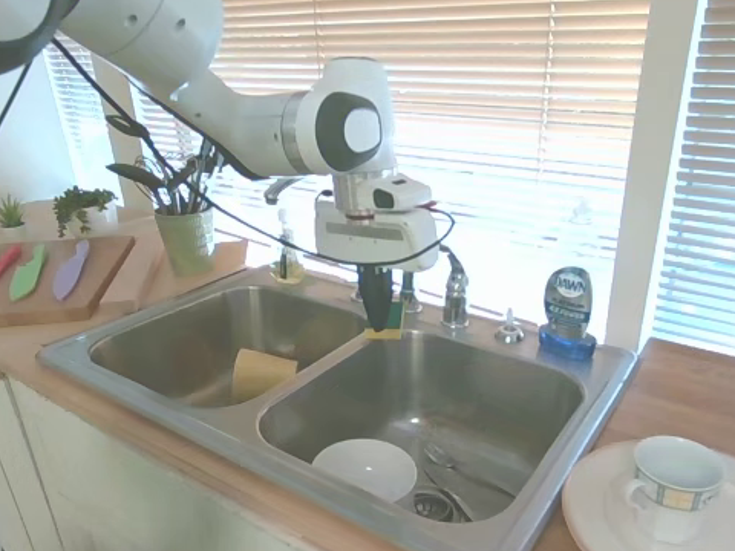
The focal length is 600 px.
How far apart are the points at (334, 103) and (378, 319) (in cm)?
30.4
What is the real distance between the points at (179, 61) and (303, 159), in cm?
20.0
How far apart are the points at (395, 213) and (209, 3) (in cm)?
32.3
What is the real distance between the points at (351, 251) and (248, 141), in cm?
20.5
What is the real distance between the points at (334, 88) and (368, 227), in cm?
18.4
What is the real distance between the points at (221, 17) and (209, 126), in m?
0.175
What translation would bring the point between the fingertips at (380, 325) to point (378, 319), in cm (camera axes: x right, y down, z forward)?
-0.2, -0.9, -1.8
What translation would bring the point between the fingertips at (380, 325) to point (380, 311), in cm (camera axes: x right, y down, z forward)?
0.0, -1.9, -2.5
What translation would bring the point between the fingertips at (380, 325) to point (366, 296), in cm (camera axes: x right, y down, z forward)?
-1.9, -4.1, -1.5
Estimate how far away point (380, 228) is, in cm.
77.0
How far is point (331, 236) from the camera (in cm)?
83.8
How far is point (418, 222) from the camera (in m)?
0.730
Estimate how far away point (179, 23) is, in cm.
45.3
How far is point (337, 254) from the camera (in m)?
0.841
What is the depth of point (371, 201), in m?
0.738
